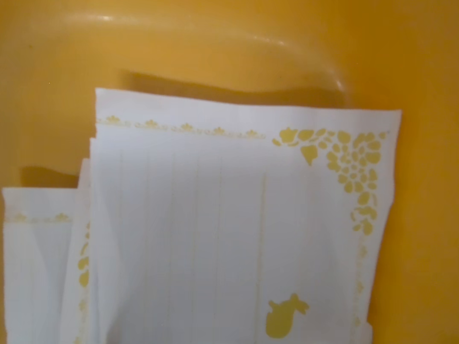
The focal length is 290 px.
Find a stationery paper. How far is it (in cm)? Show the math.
Location: (242, 199)
Endpoints: (97, 271), (370, 292)
Size in the image = sqrt((370 - 97)^2 + (292 - 271)^2) = 274 px
True size: about 9.3 cm
Distance from the camera = focal length * true size / size in the image = 290 * 9.3 / 274 = 9.8 cm
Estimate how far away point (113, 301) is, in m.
0.09
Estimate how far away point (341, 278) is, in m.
0.10
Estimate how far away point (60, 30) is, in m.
0.09
